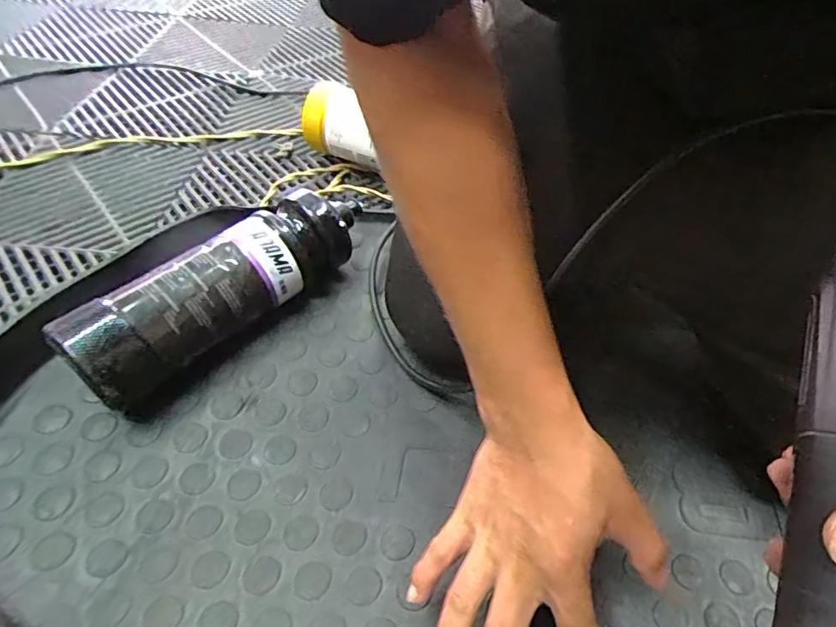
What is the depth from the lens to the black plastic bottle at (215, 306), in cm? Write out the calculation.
Edge pixels: (68, 367), (360, 209)
Actual size across the line of sight: about 29.4 cm
Size in the image = sqrt((360 - 68)^2 + (367 - 209)^2) = 332 px
Focal length: about 530 px
Depth = focal length * actual size / size in the image = 530 * 29.4 / 332 = 46.9 cm
